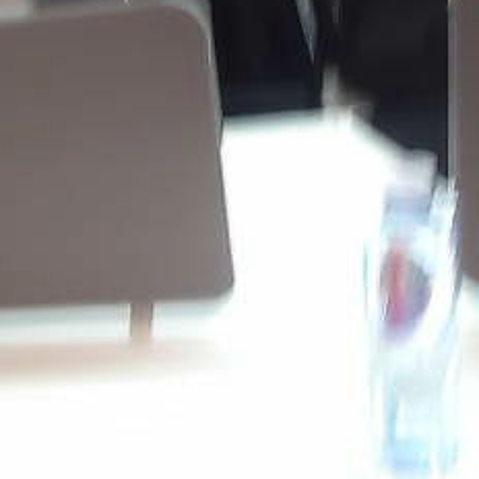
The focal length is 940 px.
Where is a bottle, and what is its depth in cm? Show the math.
Location: (411, 261)
Edges: (370, 316), (455, 316)
Apparent size = 455 - 370 = 85 px
Physical size ~ 5.4 cm
Distance = focal length * physical size / apparent size = 940 * 5.4 / 85 = 59.7 cm
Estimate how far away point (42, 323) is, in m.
0.98
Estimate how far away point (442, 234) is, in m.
0.60
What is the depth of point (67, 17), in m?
0.80
